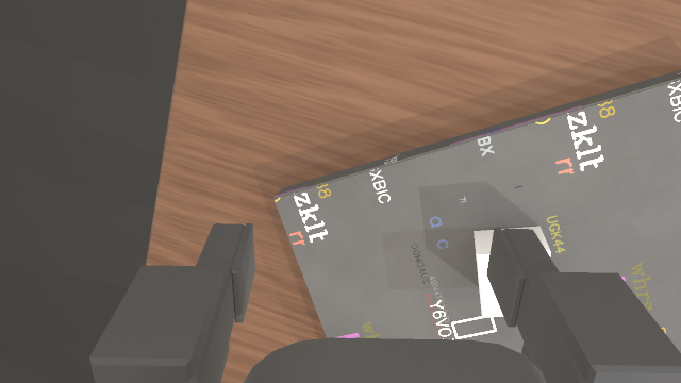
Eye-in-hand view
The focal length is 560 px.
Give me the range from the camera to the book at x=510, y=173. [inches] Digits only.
11.7
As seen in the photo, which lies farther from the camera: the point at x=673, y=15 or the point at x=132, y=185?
point at x=132, y=185
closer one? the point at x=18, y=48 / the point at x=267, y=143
point at x=267, y=143
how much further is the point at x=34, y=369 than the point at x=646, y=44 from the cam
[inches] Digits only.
44.2
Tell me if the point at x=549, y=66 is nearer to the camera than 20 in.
yes
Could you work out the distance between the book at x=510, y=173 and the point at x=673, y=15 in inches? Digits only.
4.4
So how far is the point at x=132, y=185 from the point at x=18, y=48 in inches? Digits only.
14.3
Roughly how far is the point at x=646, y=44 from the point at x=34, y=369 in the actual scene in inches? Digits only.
61.0
